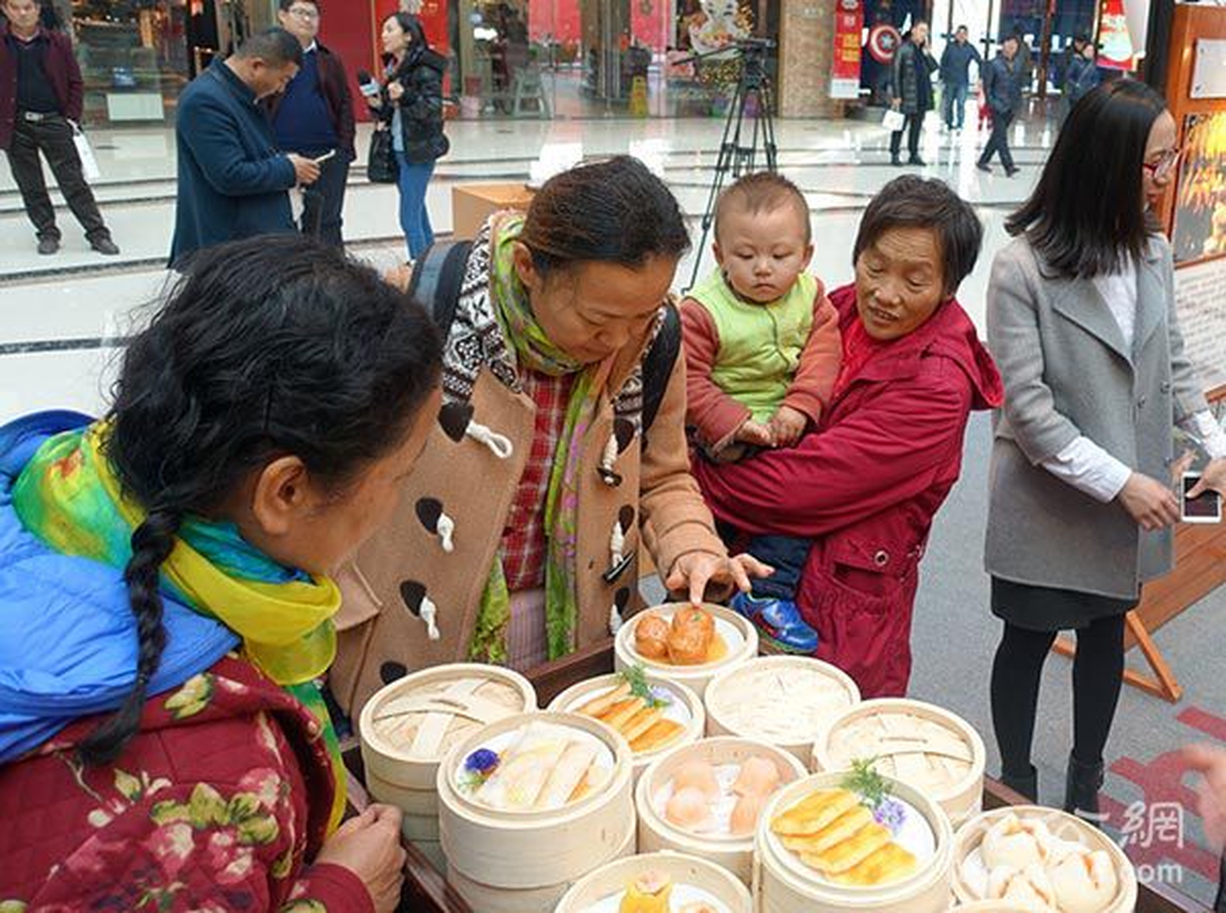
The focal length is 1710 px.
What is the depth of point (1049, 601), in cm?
262.0
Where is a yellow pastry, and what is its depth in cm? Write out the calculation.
Location: (830, 832)
Edges: (789, 848), (871, 813)
Size in pixels = sqrt((871 - 789)^2 + (848 - 813)^2) = 89 px
Actual size ≈ 8.0 cm
Depth = focal length * actual size / size in pixels = 1710 * 8.0 / 89 = 153.7 cm
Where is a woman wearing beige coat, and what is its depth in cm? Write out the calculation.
Location: (542, 452)
Edges: (354, 709), (640, 166)
Size in pixels = sqrt((640 - 354)^2 + (709 - 166)^2) = 614 px
Actual size ≈ 71.2 cm
Depth = focal length * actual size / size in pixels = 1710 * 71.2 / 614 = 198.3 cm
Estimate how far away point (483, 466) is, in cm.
195.1
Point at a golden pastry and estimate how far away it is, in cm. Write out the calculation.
Location: (814, 811)
Edges: (773, 830), (855, 795)
Size in pixels = sqrt((855 - 773)^2 + (830 - 795)^2) = 89 px
Actual size ≈ 8.2 cm
Depth = focal length * actual size / size in pixels = 1710 * 8.2 / 89 = 157.6 cm
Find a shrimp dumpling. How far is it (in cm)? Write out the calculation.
Location: (1016, 842)
Edges: (979, 848), (1051, 838)
Size in pixels = sqrt((1051 - 979)^2 + (848 - 838)^2) = 73 px
Actual size ≈ 6.8 cm
Depth = focal length * actual size / size in pixels = 1710 * 6.8 / 73 = 159.3 cm
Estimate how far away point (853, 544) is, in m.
2.19
